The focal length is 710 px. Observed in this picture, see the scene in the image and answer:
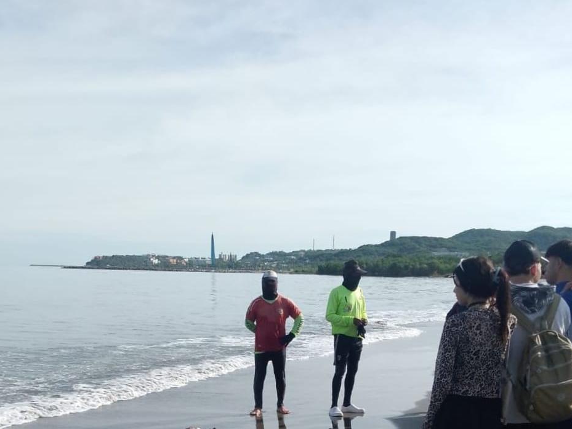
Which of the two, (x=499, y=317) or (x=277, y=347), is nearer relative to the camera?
(x=499, y=317)

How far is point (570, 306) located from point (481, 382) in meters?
0.81

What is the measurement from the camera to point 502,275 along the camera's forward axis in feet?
12.3

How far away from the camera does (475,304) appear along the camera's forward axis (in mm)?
3831

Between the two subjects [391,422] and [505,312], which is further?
[391,422]

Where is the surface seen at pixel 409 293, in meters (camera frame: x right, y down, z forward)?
(9.02, 5.79, 52.46)

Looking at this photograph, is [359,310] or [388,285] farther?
[388,285]

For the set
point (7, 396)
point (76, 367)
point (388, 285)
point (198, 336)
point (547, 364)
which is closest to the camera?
point (547, 364)

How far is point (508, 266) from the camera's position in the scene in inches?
157

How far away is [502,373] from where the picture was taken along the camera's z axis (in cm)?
384

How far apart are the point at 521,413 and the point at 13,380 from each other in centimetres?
1124

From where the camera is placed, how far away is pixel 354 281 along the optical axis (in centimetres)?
866

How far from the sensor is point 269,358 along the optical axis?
8.94 m

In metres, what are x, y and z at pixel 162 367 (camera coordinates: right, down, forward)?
(-2.50, 3.10, 14.23)

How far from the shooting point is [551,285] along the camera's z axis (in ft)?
13.7

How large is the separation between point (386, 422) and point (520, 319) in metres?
5.44

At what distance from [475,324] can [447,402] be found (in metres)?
0.44

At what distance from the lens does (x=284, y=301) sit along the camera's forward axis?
29.7ft

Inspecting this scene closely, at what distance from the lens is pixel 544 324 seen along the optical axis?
3.79m

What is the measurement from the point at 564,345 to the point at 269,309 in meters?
5.46

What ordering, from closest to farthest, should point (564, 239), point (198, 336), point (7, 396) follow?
point (564, 239), point (7, 396), point (198, 336)

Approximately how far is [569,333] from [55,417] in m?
7.58

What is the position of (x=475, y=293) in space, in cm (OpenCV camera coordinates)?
(101, 42, 383)
